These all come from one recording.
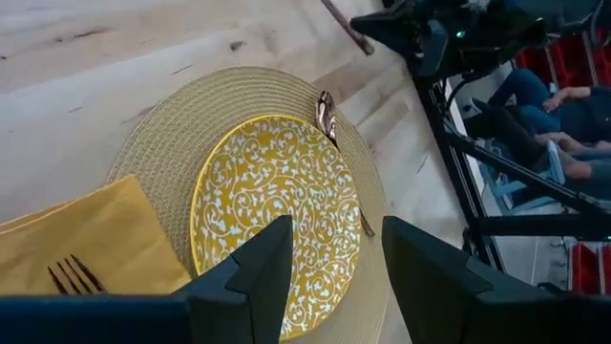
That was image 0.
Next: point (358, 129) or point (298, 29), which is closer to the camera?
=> point (298, 29)
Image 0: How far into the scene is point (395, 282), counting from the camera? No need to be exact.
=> 0.09 meters
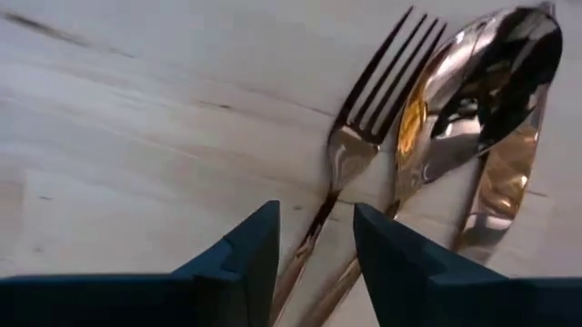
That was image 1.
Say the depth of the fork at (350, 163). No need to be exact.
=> 0.12 meters
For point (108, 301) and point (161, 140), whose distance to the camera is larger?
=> point (161, 140)
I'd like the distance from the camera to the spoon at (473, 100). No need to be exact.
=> 0.11 meters
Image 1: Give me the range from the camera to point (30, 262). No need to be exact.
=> 0.13 meters
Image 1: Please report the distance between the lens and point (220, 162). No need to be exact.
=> 0.12 meters
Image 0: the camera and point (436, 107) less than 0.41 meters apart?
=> no
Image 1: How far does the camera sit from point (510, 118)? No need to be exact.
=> 0.11 meters
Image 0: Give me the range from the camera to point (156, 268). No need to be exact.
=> 0.23 meters
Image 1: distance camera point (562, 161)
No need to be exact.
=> 0.12 meters
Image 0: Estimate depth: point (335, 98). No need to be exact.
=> 0.43 meters
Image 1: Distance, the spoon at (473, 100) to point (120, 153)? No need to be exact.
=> 0.14 meters
